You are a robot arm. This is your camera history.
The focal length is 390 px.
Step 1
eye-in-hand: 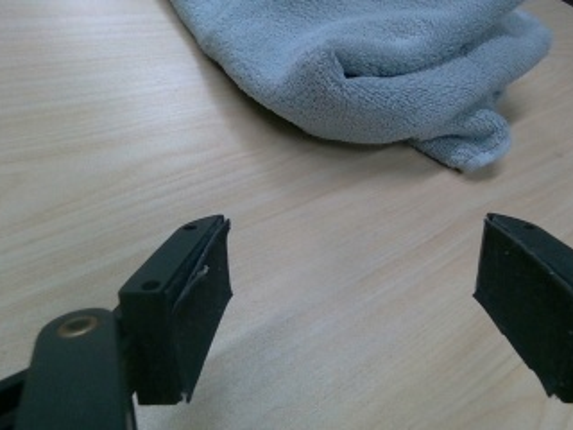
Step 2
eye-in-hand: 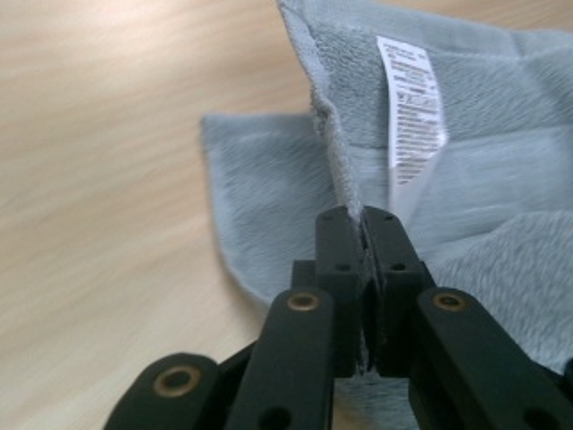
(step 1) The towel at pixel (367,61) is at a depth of 18 cm.
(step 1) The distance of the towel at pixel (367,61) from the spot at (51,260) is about 16 cm.
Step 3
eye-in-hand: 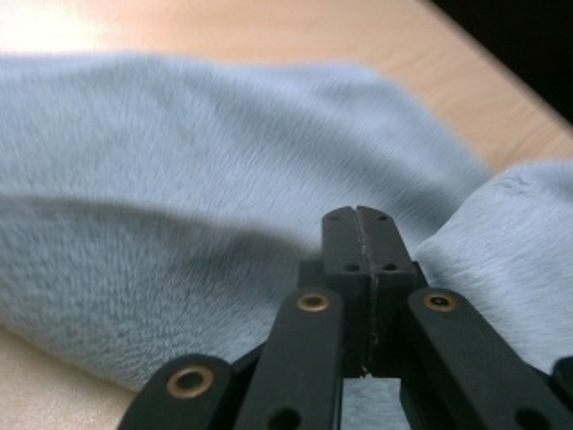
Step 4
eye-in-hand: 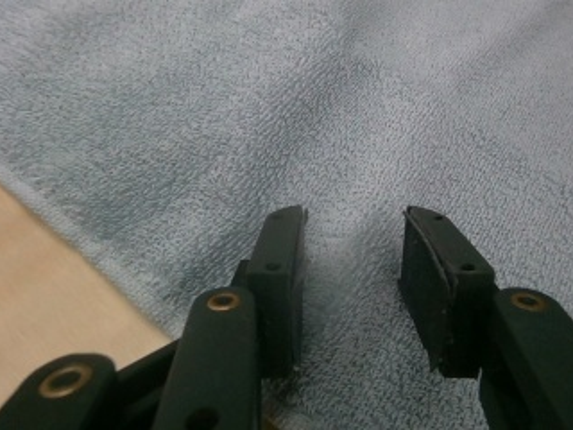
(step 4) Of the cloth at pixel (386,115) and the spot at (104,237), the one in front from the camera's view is the spot at (104,237).
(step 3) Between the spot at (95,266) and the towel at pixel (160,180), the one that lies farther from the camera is the towel at pixel (160,180).
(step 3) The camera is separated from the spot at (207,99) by 20 cm.
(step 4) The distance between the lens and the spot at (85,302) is 10 cm.
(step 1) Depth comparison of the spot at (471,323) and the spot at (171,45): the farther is the spot at (171,45).
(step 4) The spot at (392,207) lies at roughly 13 cm from the camera.
